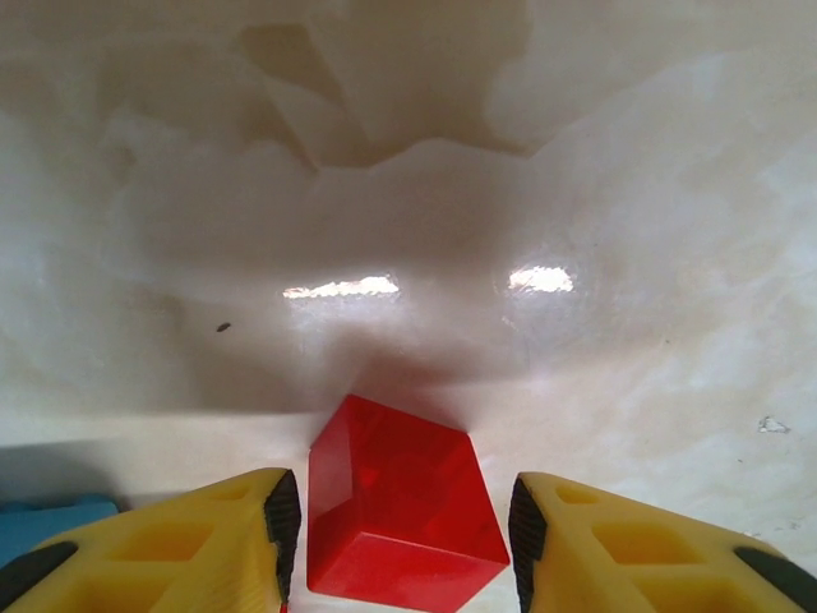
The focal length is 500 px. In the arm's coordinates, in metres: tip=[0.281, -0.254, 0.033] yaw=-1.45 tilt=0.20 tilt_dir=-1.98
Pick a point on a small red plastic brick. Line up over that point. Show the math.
Small red plastic brick: at (402, 505)
Spot straight below the gripper: (404, 494)
Offset right in the picture ≈ -0.002 m
Offset up in the picture ≈ 0.003 m
Picture right, in the arm's axes = (cos(yaw), sin(yaw)) = (cos(-1.45), sin(-1.45)) = (0.121, -0.993)
Picture up, in the arm's axes = (-sin(yaw), cos(yaw)) = (0.993, 0.121)
Move = offset right · picture right + offset up · picture up = -0.002 · (0.121, -0.993) + 0.003 · (0.993, 0.121) = (0.003, 0.002) m
New position = tip + move = (0.281, -0.254) + (0.003, 0.002) = (0.284, -0.252) m
Length of the move = √(0.003² + 0.002²) = 0.004 m
Lined up before the move (within 0.02 m)? 0.004 < 0.02, so yes
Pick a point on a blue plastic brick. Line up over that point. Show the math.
Blue plastic brick: at (51, 521)
Spot straight below the gripper: (404, 494)
Offset right in the picture ≈ -0.070 m
Offset up in the picture ≈ -0.011 m
Picture right, in the arm's axes = (cos(yaw), sin(yaw)) = (cos(-1.45), sin(-1.45)) = (0.121, -0.993)
Picture up, in the arm's axes = (-sin(yaw), cos(yaw)) = (0.993, 0.121)
Move = offset right · picture right + offset up · picture up = -0.070 · (0.121, -0.993) + (-0.011) · (0.993, 0.121) = (-0.019, 0.068) m
New position = tip + move = (0.281, -0.254) + (-0.019, 0.068) = (0.262, -0.186) m
Length of the move = √((-0.019)² + 0.068²) = 0.071 m
Lined up before the move (within 0.02 m)? 0.071 ≥ 0.02, so no
